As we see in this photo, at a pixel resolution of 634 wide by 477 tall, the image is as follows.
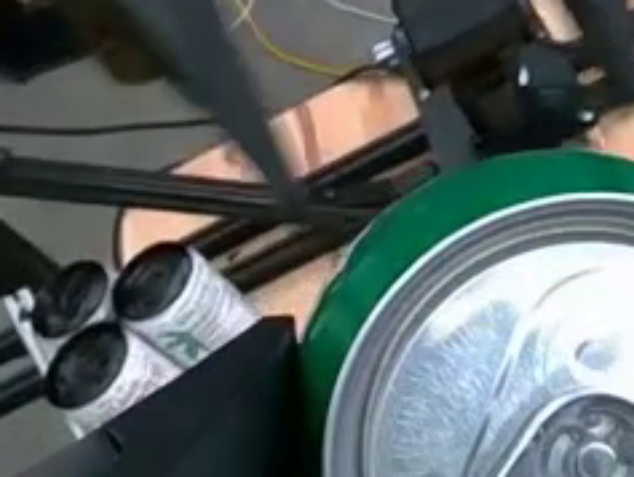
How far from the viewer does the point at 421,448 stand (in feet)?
0.271

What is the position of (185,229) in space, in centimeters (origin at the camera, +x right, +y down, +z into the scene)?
(-11.0, -0.9, 79.9)

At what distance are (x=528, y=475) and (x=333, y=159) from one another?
26.26 inches

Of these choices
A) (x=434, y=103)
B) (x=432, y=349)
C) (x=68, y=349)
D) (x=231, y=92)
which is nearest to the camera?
(x=432, y=349)

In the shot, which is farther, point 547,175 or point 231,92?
point 231,92

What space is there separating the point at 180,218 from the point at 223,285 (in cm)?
26.9

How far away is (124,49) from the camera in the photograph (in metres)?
0.195

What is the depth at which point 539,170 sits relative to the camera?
0.303ft

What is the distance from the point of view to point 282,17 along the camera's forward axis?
252.4 centimetres

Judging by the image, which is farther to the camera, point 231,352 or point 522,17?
point 522,17

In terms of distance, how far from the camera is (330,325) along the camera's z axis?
9.3 cm

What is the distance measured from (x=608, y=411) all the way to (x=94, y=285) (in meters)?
0.507

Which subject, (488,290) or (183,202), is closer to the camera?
(488,290)

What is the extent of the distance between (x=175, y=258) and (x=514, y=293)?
0.470m

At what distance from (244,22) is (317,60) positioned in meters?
0.367

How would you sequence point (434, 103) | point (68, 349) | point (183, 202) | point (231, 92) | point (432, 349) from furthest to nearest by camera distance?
point (434, 103)
point (183, 202)
point (68, 349)
point (231, 92)
point (432, 349)

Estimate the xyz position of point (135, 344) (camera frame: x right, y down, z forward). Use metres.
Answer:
(-0.099, 0.059, 0.521)

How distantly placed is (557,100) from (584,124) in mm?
32

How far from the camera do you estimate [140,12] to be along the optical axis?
6.45 inches

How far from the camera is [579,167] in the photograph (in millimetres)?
91

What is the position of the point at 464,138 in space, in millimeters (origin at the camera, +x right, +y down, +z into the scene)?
(115, -78, 662)

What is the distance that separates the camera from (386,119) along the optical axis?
754 millimetres

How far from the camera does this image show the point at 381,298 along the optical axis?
8.5 centimetres
